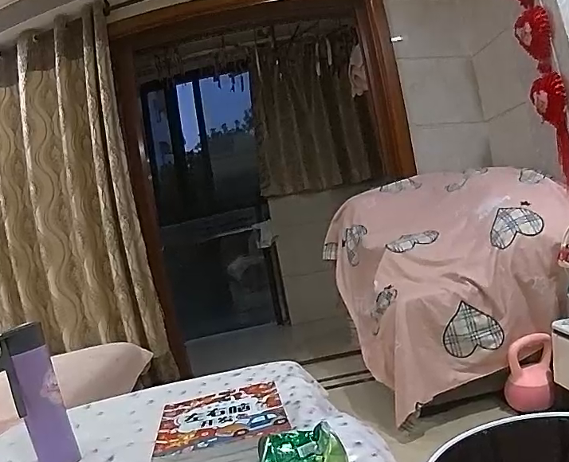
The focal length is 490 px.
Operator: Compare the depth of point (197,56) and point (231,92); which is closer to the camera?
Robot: Point (197,56)
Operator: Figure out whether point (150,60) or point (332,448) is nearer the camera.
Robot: Point (332,448)
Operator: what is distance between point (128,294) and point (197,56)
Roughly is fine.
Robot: 1.8 m
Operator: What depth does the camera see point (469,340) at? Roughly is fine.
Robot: 1.5 m
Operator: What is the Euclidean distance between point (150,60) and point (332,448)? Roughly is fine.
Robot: 3.3 m
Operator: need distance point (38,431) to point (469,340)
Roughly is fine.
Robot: 1.3 m
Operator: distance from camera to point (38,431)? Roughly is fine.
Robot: 0.5 m
